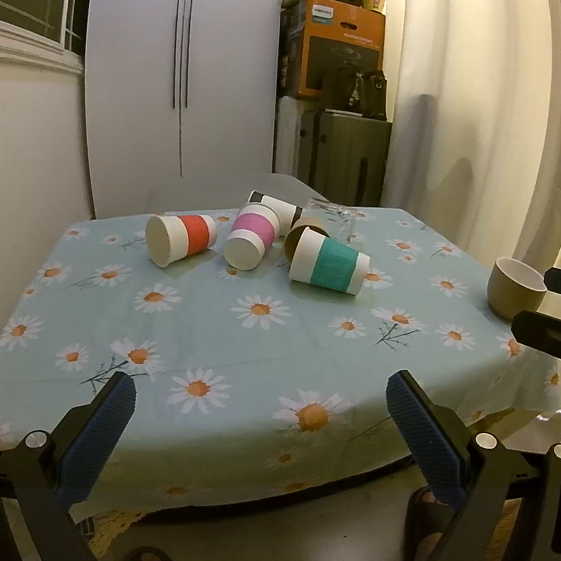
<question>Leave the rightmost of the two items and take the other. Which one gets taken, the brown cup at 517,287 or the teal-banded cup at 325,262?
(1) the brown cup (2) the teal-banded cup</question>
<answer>(2) the teal-banded cup</answer>
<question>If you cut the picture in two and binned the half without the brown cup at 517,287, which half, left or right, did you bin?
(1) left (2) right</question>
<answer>(1) left</answer>
